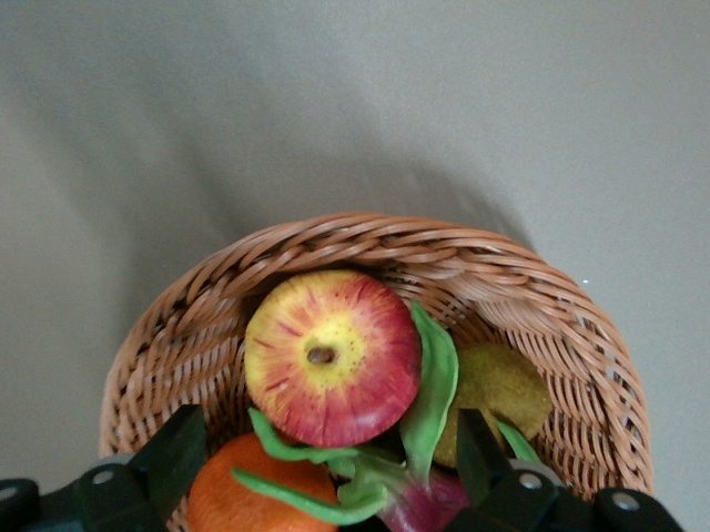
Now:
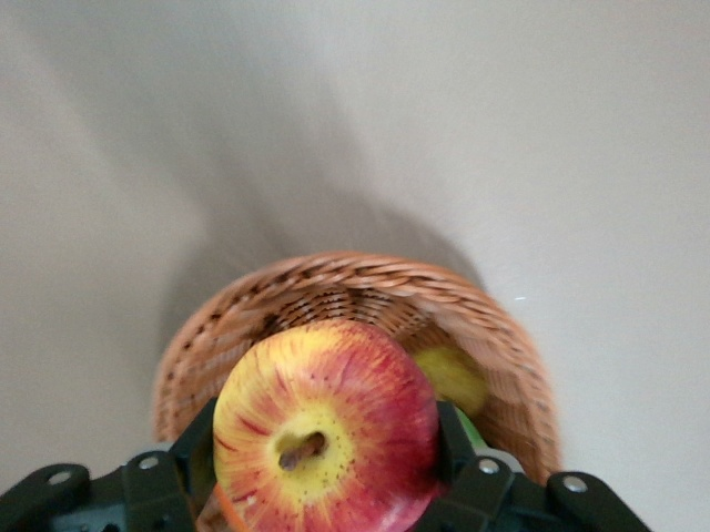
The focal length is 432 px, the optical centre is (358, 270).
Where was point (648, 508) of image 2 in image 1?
out of view
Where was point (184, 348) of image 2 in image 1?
[141, 351]
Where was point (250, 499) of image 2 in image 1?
moved
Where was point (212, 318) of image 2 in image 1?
[177, 310]
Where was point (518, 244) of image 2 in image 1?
[586, 210]
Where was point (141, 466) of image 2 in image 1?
on the gripper
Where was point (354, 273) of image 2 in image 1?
[377, 243]
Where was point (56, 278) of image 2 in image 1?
out of view
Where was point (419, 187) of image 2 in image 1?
[458, 134]
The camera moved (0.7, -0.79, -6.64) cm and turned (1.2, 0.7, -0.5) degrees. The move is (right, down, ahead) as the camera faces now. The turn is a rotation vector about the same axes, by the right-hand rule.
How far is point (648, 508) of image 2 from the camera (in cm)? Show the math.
Same point in image 1: out of view, so can't triangulate
Estimated depth ≈ 34.9 cm
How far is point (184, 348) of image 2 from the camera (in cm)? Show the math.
Same point in image 1: (141, 351)
Lens distortion: small
With the camera's turn undone = (141, 351) rotated by (-1.2, -0.7, 0.5) degrees = (133, 359)
Shift in x = 133 − 184 = -51 px
Pixels from centre = 133 − 358 = -225 px
Depth = (focal length × move right − pixels from centre × move ahead) ÷ shift = (432 × 0.7 − (-225) × (-6.64)) ÷ (-51) = (302.4 − 1494) ÷ (-51) = -1191.6 ÷ (-51) = 23.4 cm
